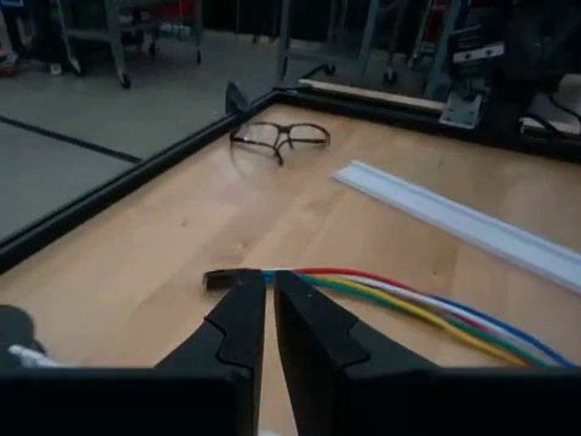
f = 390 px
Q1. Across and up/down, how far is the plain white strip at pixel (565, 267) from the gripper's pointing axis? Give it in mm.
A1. Move the gripper 297 mm to the right and 108 mm down.

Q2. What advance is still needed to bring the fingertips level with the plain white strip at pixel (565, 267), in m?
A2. Something like 0.231 m.

